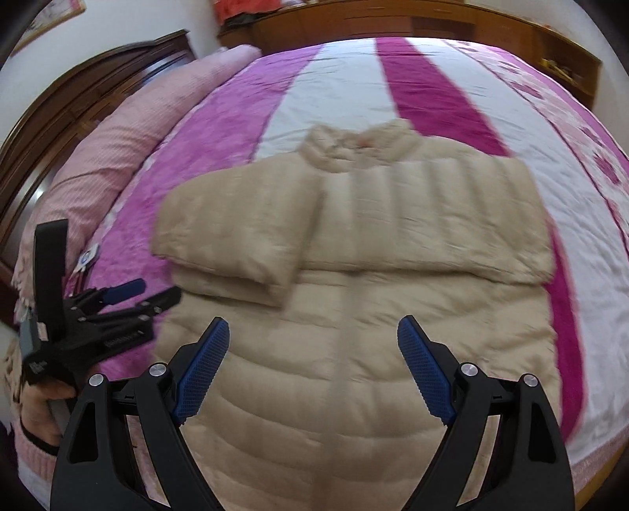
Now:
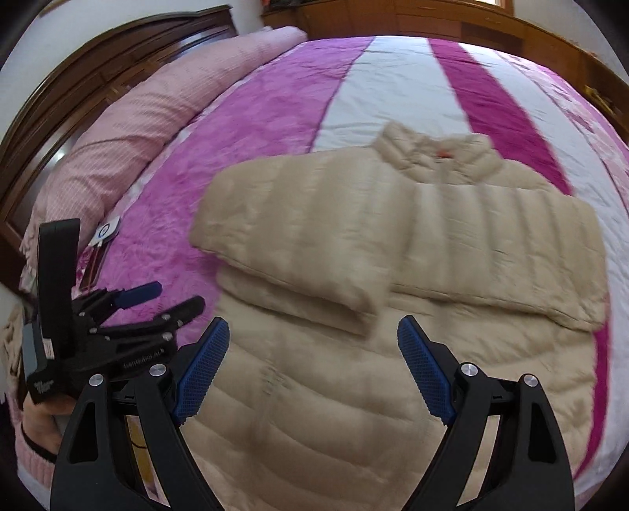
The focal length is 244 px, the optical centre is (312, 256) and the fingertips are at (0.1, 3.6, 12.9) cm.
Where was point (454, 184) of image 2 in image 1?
[366, 168]
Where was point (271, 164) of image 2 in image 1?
[205, 179]
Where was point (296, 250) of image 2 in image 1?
[216, 242]
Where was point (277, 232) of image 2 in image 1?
[205, 231]
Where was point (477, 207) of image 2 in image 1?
[384, 184]
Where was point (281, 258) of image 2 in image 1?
[207, 250]
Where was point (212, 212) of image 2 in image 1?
[163, 225]
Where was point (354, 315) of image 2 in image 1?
[264, 288]
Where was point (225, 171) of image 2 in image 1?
[174, 190]
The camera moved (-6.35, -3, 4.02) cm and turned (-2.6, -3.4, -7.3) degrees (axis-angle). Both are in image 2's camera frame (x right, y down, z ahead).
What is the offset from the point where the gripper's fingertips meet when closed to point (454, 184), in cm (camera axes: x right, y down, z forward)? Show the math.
In image 1: (366, 168)
Lens distortion: too large to triangulate
Estimated depth ≈ 25.5 cm
Right of the camera ≈ 17.6 cm
Down from the camera ≈ -9.0 cm
From the fingertips = (right, down, depth) - fingertips = (17.6, -9.0, 25.5) - (0.1, 3.6, 12.9) = (17.5, -12.6, 12.6) cm
Is that point where the fingertips would close? no
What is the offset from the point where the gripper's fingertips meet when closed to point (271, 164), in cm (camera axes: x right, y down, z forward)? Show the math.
In image 1: (205, 179)
Lens distortion: too large to triangulate
Estimated depth ≈ 23.8 cm
Right of the camera ≈ -4.3 cm
Down from the camera ≈ -9.6 cm
From the fingertips = (right, down, depth) - fingertips = (-4.3, -9.6, 23.8) - (0.1, 3.6, 12.9) = (-4.4, -13.2, 10.9) cm
Is that point where the fingertips would close? no
